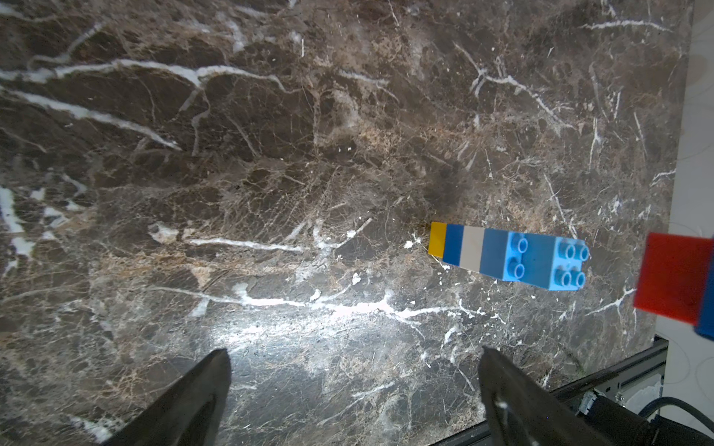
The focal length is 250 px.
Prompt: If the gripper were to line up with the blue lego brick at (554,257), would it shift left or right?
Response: From what I can see, right.

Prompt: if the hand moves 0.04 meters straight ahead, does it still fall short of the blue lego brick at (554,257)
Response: Yes.

